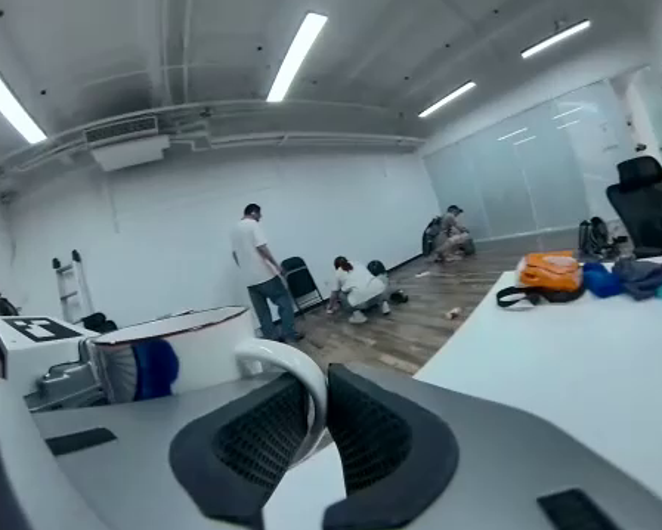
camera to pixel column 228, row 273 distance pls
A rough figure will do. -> About 3.0 m.
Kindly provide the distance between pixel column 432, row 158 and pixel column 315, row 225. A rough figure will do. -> The distance is about 3.5 m.
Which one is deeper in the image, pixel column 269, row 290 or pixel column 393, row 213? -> pixel column 393, row 213
